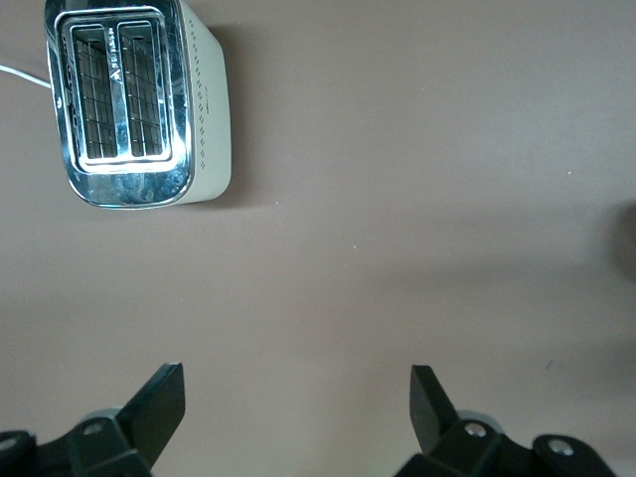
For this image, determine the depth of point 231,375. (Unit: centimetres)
64.5 cm
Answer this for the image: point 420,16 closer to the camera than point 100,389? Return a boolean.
true
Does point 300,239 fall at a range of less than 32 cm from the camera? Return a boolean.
false
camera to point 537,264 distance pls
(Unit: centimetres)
59.7 cm
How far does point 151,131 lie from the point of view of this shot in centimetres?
46.1 cm
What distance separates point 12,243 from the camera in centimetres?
62.9 cm
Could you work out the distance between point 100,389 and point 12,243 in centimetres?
28.3 cm
